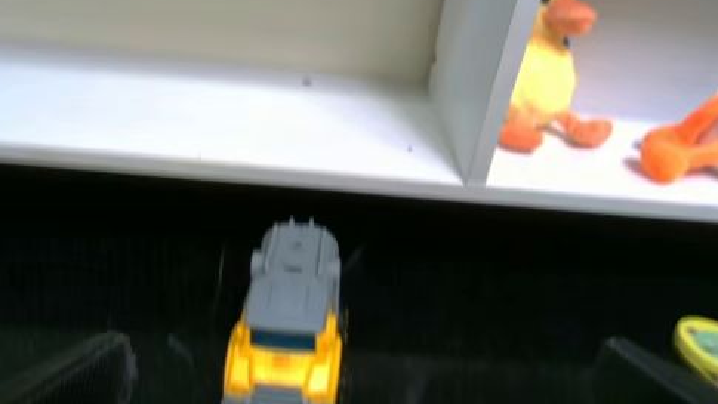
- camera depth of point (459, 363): 0.308m
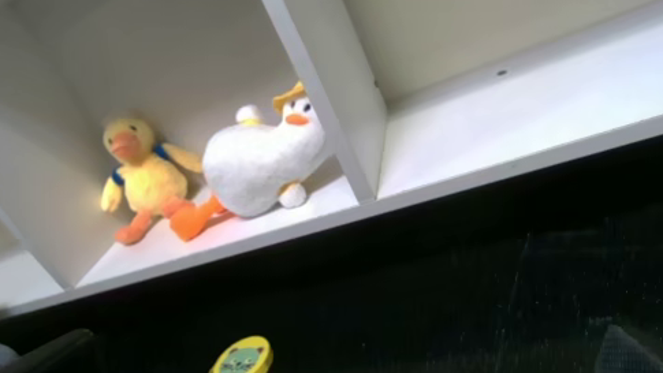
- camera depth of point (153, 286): 0.556m
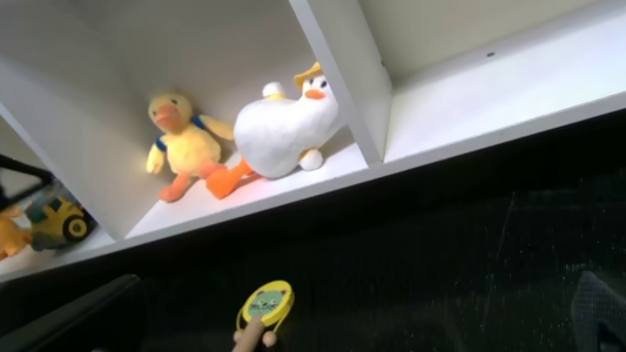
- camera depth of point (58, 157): 0.406m
